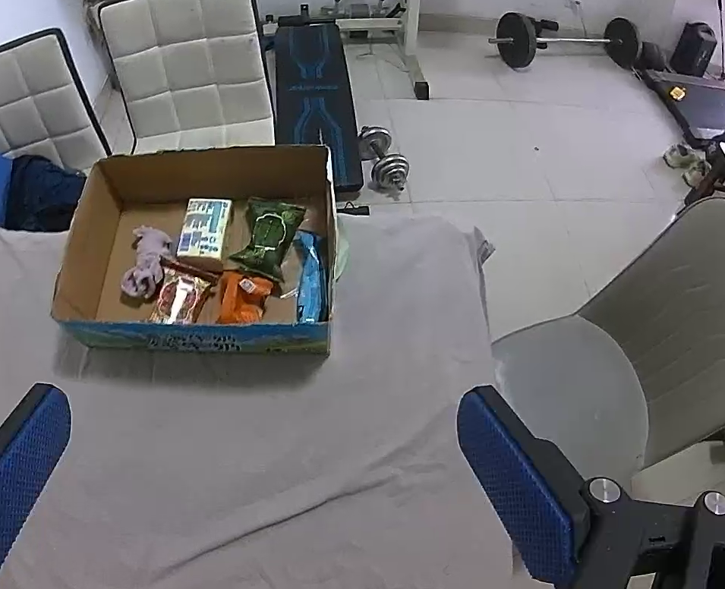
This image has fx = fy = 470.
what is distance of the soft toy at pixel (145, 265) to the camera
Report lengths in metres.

0.536 metres.

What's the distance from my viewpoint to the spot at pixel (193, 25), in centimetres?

90.3 centimetres.

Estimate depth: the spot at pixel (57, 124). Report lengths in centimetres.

92.9 centimetres.

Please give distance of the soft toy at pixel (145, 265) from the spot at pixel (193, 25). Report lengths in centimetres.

70.0 centimetres.

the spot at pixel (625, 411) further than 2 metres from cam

No.

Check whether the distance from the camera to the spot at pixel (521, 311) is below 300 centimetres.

Yes.

